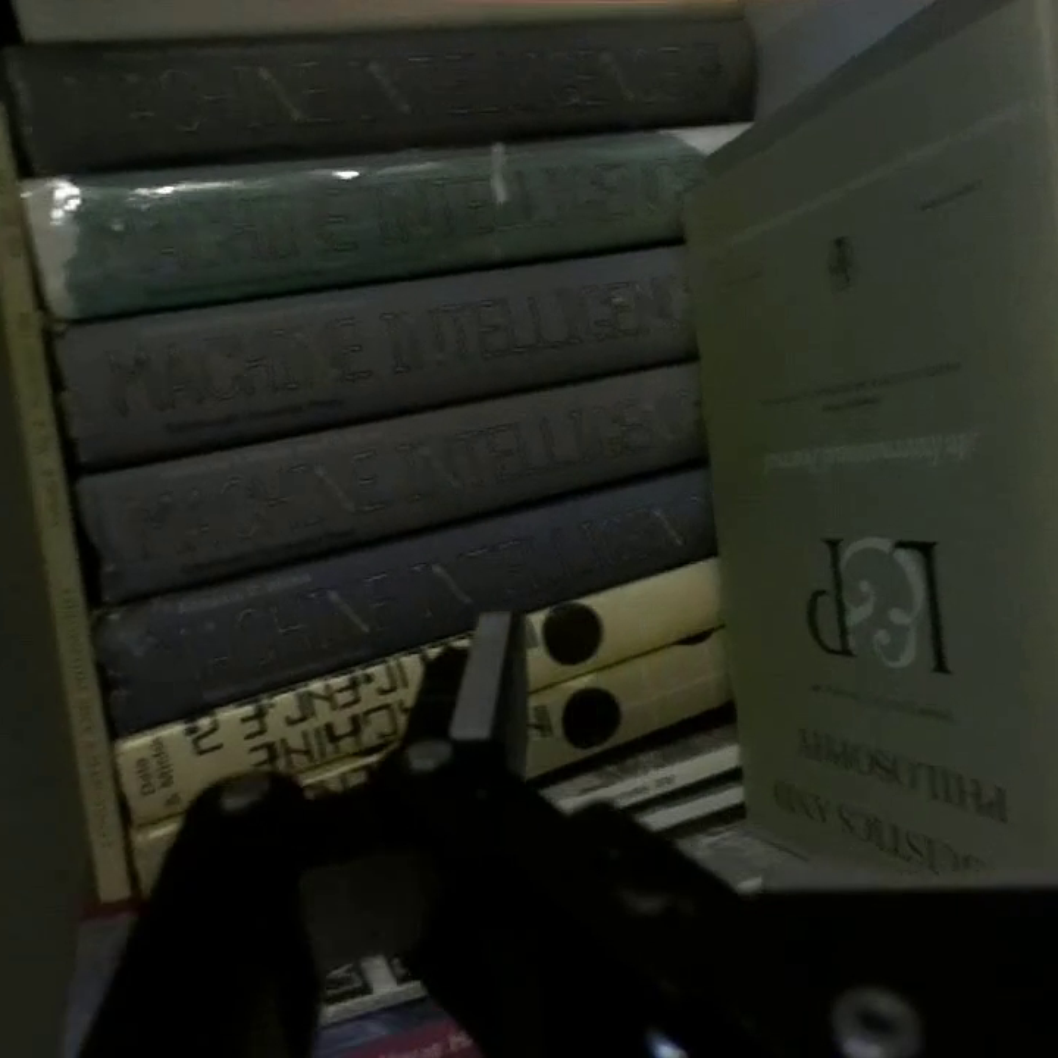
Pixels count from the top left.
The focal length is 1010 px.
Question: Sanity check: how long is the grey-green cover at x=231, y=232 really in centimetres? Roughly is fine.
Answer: 21 centimetres

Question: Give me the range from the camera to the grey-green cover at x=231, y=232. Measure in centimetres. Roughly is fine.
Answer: 31 centimetres

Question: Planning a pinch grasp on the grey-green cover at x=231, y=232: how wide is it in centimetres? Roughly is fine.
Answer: 4 centimetres

